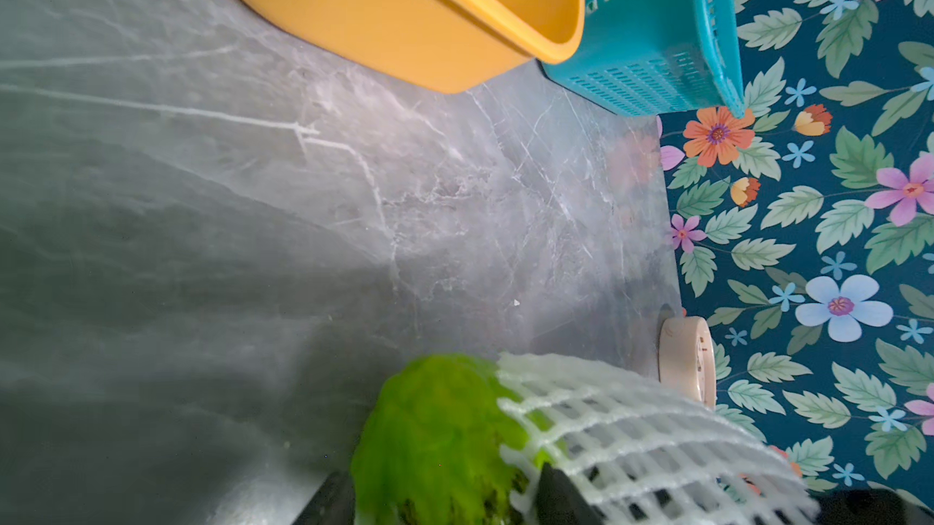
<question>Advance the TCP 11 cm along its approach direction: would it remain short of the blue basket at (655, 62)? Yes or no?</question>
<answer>Yes</answer>
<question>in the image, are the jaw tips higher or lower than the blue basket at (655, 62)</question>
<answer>The jaw tips are lower in the image.</answer>
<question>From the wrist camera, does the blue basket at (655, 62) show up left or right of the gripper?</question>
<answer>From what I can see, right.</answer>
